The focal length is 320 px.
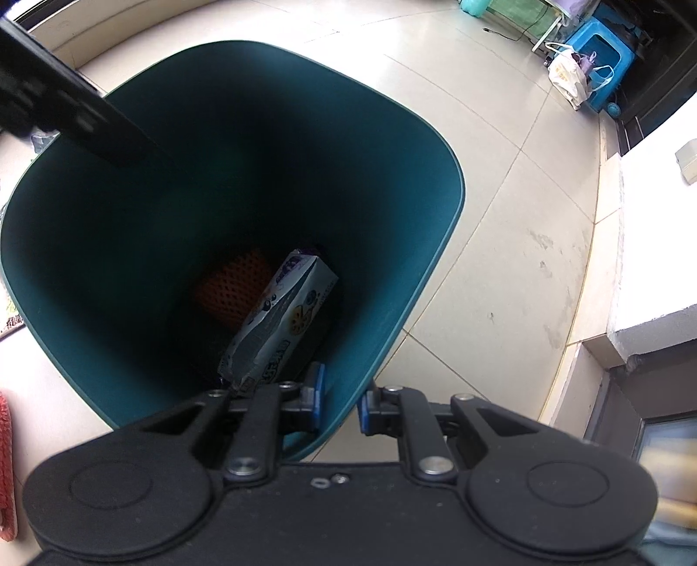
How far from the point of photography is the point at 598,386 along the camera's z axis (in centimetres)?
42.9

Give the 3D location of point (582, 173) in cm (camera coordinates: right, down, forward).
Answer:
(69.0, -37.0, 69.8)

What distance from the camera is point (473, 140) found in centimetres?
59.5

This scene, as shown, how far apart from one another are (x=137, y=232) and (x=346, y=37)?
79.0 cm

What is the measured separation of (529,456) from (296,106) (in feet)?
0.72

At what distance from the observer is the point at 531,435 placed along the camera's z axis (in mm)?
62

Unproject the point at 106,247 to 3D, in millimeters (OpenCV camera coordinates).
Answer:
(-175, -40, 191)

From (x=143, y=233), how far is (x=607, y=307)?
66.0cm

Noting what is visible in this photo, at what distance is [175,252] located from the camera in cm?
28.5

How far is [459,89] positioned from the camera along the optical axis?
26.09 inches

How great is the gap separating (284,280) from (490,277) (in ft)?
1.11

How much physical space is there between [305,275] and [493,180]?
1.538ft

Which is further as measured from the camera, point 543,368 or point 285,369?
point 543,368

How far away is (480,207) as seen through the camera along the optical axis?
53.1 cm

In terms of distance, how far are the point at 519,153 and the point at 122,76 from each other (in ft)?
3.08

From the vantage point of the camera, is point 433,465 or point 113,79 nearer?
point 433,465

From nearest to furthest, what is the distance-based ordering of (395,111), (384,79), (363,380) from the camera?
(363,380) → (395,111) → (384,79)

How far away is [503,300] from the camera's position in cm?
47.9

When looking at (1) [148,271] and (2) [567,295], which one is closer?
(1) [148,271]

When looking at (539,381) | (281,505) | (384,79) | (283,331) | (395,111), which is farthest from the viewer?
(384,79)

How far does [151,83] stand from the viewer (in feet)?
0.45

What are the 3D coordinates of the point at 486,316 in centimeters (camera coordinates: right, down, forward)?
(21.7, 2.3, 46.2)

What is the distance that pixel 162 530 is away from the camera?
0.116 ft
